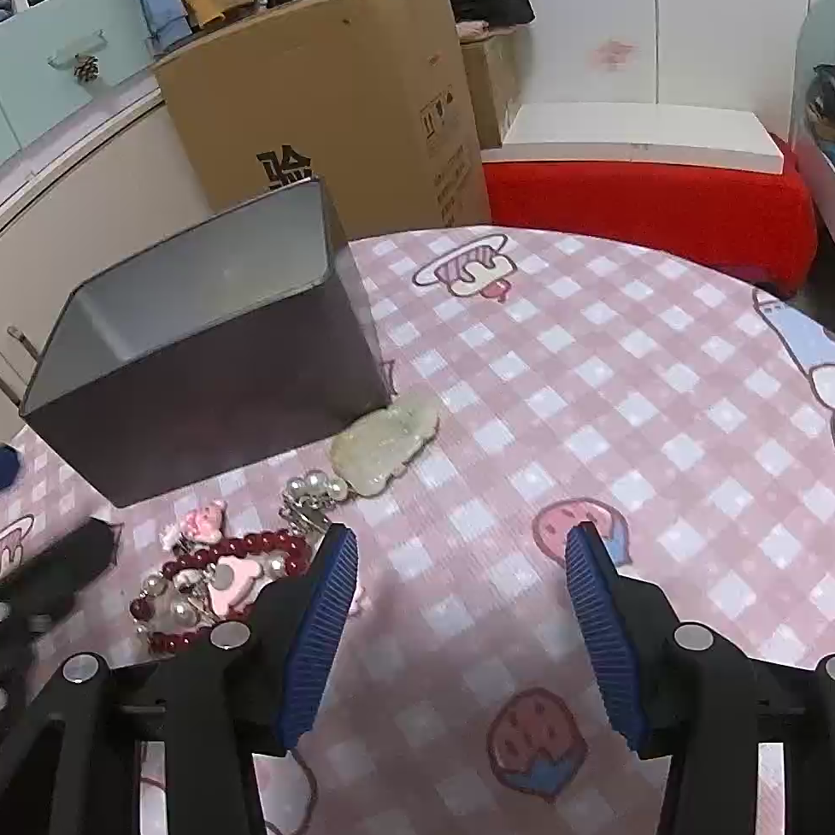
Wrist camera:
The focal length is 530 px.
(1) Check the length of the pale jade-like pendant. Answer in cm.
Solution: 4.8
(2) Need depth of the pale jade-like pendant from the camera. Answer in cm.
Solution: 19.3
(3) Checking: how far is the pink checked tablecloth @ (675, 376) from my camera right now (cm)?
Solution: 19.5
